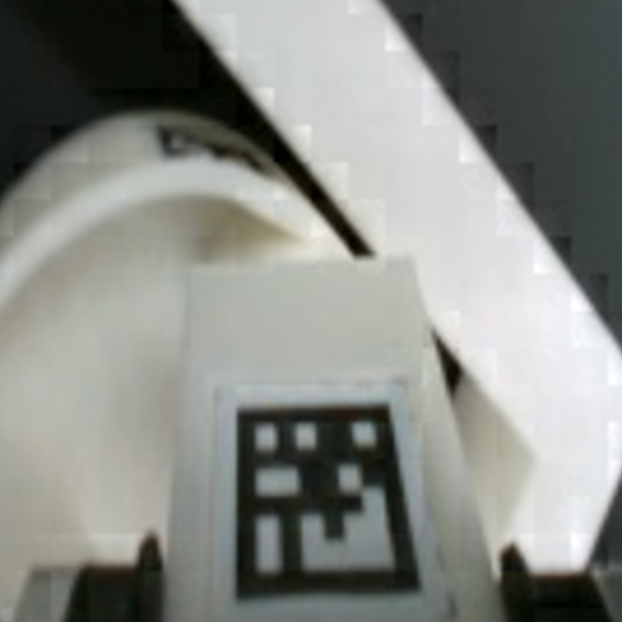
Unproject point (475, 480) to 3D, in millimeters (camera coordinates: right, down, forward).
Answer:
(37, 21, 167)

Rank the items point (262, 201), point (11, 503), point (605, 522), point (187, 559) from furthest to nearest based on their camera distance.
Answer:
point (605, 522)
point (11, 503)
point (262, 201)
point (187, 559)

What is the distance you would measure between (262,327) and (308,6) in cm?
4.0

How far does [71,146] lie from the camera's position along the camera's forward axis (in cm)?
14.1

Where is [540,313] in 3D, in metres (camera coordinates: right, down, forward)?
(0.045, 0.000, 0.147)

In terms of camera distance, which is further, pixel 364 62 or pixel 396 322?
pixel 364 62

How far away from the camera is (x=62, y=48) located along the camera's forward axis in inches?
5.50

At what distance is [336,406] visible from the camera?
89 millimetres

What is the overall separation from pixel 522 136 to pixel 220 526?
0.118 metres

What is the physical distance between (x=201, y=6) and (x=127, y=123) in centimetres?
3.2

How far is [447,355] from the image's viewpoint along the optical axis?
0.175 meters

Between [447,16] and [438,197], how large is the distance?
0.125 ft

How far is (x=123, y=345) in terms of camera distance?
0.478 ft

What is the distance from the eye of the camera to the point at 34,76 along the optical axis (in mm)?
139

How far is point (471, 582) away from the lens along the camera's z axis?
3.02 inches

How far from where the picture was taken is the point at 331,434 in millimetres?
87

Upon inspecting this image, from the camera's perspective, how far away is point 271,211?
0.121m

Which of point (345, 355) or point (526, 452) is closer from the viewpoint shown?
point (345, 355)

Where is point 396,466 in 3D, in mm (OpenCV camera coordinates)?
(10, 10, 84)

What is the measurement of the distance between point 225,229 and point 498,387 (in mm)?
57

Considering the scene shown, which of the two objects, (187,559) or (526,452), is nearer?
(187,559)

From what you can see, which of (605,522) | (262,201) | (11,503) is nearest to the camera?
(262,201)

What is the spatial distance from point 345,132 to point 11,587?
0.083 m
